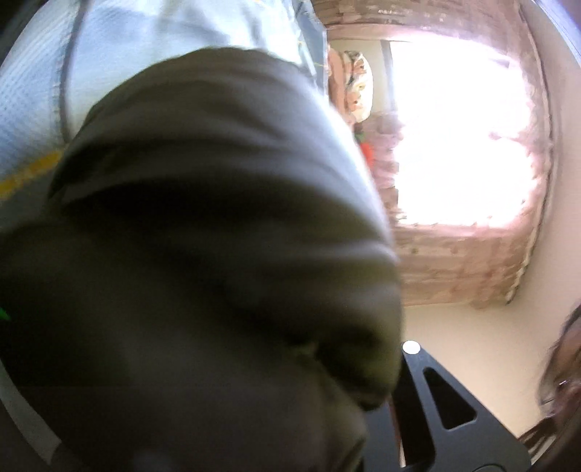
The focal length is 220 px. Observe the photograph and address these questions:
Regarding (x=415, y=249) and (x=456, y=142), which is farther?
(x=415, y=249)

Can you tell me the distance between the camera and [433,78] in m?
1.036

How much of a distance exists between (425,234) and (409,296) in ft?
2.012

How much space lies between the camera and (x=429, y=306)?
5.880 feet

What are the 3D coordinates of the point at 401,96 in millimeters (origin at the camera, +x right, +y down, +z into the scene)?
(732, -913, 1151)

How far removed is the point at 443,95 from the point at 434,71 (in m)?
0.186

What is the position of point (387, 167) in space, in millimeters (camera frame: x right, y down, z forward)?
(638, -436, 1351)

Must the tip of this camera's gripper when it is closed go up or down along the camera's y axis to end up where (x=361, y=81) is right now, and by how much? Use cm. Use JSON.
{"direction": "up", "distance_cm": 79.0}

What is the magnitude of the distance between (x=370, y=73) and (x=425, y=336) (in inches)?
77.78

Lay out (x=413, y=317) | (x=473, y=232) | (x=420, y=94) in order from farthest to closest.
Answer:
(x=413, y=317) → (x=473, y=232) → (x=420, y=94)

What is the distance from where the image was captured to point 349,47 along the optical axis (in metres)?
1.058

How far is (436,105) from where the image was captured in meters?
1.136

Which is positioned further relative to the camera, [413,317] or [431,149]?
[413,317]

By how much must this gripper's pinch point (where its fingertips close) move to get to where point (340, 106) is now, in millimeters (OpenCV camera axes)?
(240, -657, 829)

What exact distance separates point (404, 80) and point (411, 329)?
199.2 cm

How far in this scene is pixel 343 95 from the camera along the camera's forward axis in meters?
0.929

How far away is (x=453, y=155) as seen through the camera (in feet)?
4.073

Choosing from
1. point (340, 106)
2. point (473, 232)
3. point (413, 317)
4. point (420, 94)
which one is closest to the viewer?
point (340, 106)

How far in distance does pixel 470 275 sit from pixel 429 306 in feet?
1.713

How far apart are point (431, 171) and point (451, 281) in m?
0.996

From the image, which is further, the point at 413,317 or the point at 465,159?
the point at 413,317

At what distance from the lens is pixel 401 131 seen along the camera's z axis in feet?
3.950

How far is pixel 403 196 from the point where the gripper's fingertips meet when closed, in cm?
151.6

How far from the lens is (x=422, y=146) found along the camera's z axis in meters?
1.203

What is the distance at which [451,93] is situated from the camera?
1029 mm

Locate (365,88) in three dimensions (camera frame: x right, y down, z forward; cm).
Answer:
(37.5, -73.1, 91.6)
